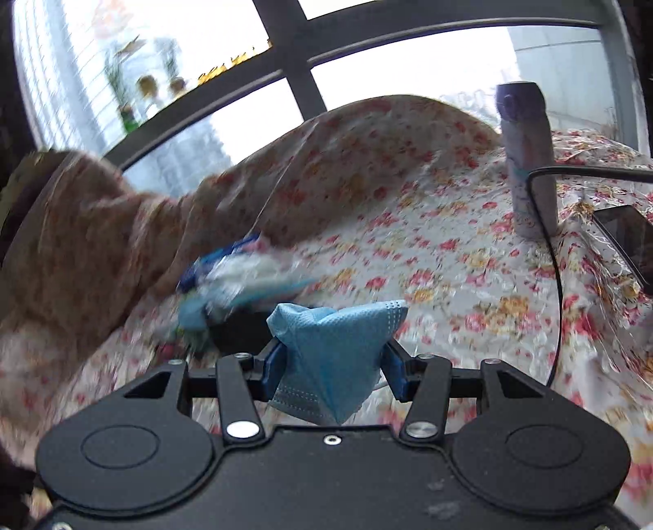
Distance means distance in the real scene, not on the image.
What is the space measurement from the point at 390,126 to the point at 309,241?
0.274 metres

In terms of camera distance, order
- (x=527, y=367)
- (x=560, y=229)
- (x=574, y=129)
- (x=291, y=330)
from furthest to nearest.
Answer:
(x=574, y=129), (x=560, y=229), (x=527, y=367), (x=291, y=330)

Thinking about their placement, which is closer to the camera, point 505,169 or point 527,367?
point 527,367

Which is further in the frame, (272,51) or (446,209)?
(272,51)

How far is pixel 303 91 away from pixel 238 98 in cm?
23.6

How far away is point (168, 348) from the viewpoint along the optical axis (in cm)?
34.6

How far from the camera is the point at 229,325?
319 mm

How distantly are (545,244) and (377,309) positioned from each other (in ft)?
0.984

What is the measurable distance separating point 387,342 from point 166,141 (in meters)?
1.005

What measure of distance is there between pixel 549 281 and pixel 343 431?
0.296 m

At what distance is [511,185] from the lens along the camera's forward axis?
1.026 feet

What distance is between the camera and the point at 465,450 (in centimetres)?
4.7

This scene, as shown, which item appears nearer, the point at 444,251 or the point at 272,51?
the point at 444,251

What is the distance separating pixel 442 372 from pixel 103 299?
843 mm

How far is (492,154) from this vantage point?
0.528 m

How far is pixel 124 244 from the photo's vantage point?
24.95 inches

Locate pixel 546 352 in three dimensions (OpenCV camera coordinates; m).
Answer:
(0.174, 0.068, 0.200)

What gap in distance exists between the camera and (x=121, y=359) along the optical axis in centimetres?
46.8

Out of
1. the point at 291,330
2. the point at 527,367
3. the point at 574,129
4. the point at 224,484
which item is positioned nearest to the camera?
the point at 224,484

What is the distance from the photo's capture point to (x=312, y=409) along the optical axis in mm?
121

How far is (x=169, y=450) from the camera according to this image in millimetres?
45

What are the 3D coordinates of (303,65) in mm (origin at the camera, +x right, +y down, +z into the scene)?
(-74, -488, 609)

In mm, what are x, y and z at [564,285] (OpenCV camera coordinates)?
(226, 15, 236)
